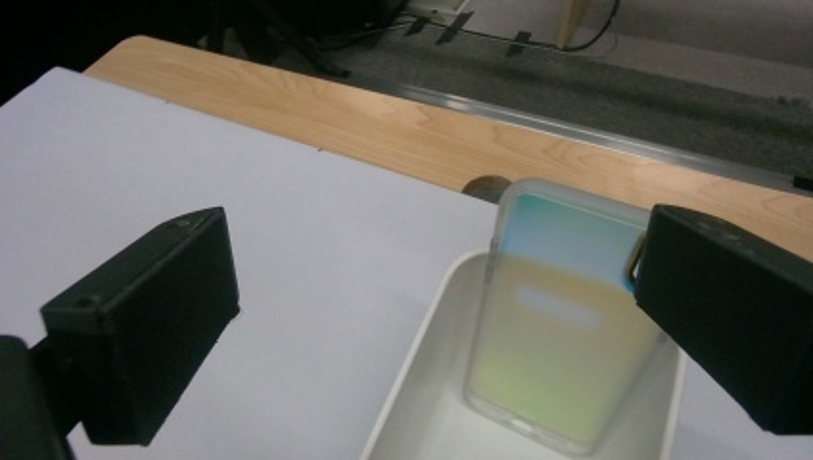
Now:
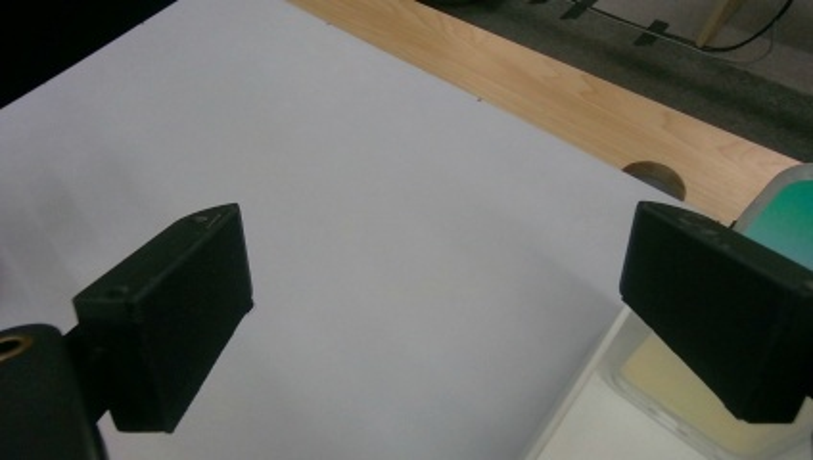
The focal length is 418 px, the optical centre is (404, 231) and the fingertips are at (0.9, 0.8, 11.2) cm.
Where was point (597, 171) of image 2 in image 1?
[434, 196]
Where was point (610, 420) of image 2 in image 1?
[471, 440]
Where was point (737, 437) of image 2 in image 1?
[580, 427]
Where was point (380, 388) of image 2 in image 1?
out of view
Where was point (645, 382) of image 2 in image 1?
[498, 396]
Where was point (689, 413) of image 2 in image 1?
[538, 414]
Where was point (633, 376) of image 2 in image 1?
[486, 393]
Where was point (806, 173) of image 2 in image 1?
[529, 188]
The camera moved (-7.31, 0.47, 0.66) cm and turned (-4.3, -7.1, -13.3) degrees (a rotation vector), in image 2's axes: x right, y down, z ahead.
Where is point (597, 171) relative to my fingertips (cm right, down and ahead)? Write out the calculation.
Match in image 1: (434, 196)
Lens distortion: small
Without the rotation = (434, 196) rotated by (4.3, 7.1, 13.3) degrees = (498, 178)
Disparity in x = 498 - 597 = -99 px
Pixels from centre = 498 - 404 = 94 px
Depth = (focal length * move right - pixels from centre * move ahead) / disparity = (418 * (-7.31) - 94 * 0.66) / (-99) = (-3055.58 - 62.04) / (-99) = -3117.62 / (-99) = 31.5 cm
Right of the camera = (x - centre x) * depth / focal length = (597 - 404) * 31.5 / 418 = 14.5 cm
Down from the camera = (y - centre y) * depth / focal length = (171 - 231) * 31.5 / 418 = -4.5 cm
From the fingertips = (right, down, depth) - fingertips = (14.5, -4.5, 31.5) - (0.9, 0.8, 11.2) = (13.6, -5.3, 20.3) cm
Would closing now pinch that exact spot? no
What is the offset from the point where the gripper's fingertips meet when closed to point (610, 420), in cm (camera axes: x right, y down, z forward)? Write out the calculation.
Match in image 1: (471, 440)
Lens distortion: small
Without the rotation = (471, 440) rotated by (4.3, 7.1, 13.3) degrees = (475, 422)
Disparity in x = 475 - 610 = -135 px
Pixels from centre = 475 - 404 = 71 px
Depth = (focal length * move right - pixels from centre * move ahead) / disparity = (418 * (-7.31) - 71 * 0.66) / (-135) = (-3055.58 - 46.86) / (-135) = -3102.44 / (-135) = 23.0 cm
Right of the camera: about 11.5 cm
Down from the camera: about 10.6 cm
From the fingertips = (right, down, depth) - fingertips = (11.5, 10.6, 23.0) - (0.9, 0.8, 11.2) = (10.6, 9.8, 11.8) cm
Would closing now pinch that exact spot? no
